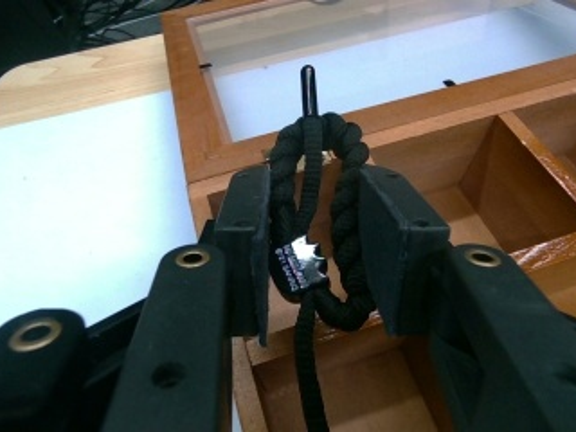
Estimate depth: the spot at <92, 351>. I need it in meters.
0.065

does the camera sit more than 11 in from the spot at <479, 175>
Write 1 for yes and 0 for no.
0

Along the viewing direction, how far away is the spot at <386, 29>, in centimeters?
26.3

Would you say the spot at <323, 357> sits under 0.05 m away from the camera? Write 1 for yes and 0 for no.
0

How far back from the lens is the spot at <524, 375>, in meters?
0.048

